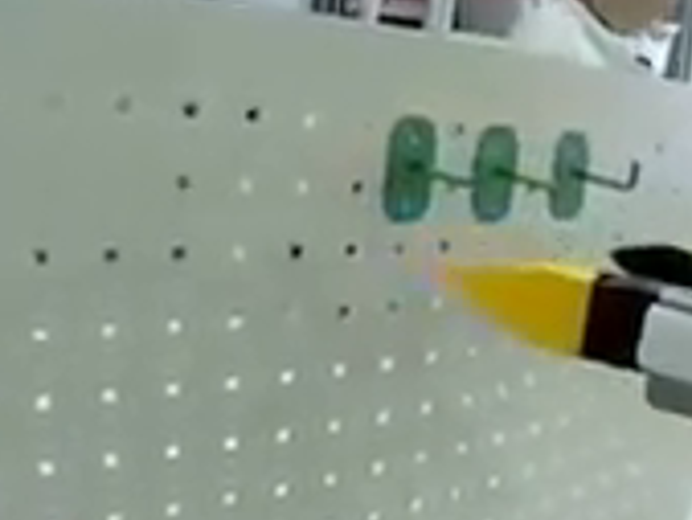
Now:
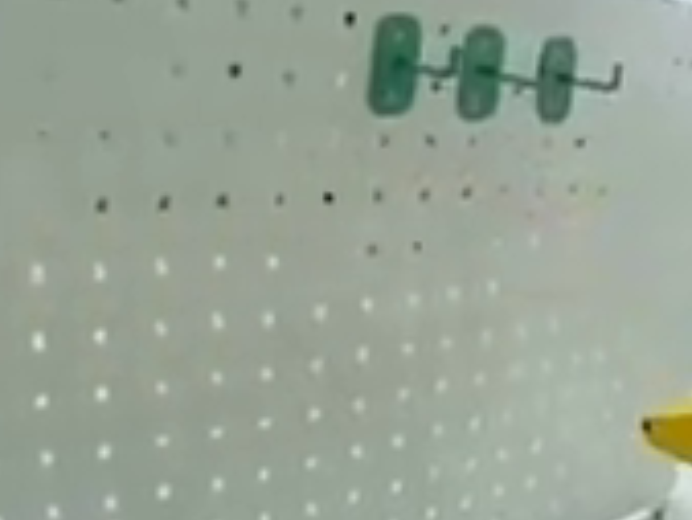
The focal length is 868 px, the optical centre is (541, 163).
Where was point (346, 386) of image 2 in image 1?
[361, 497]
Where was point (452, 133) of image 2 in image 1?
[468, 235]
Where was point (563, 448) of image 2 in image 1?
out of view
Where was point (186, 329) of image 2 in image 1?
[199, 449]
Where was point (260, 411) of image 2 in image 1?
out of view
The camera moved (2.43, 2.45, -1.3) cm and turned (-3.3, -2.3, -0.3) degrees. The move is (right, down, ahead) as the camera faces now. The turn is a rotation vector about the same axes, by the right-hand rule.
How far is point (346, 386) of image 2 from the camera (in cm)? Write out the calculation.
In image 1: (361, 497)
Lens distortion: too large to triangulate
Depth by eye: about 38.9 cm
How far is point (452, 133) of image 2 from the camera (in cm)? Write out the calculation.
In image 1: (468, 235)
Lens distortion: small
With the camera's turn undone = (468, 235) rotated by (3.3, 2.3, 0.3) degrees = (503, 184)
Shift in x = 503 - 452 = 51 px
Pixels from centre = 503 - 541 = -38 px
Depth = (focal length * move right - pixels from centre * move ahead) / shift = (868 * 2.43 - (-38) * (-1.3)) / 51 = (2109.24 - 49.4) / 51 = 2059.84 / 51 = 40.4 cm
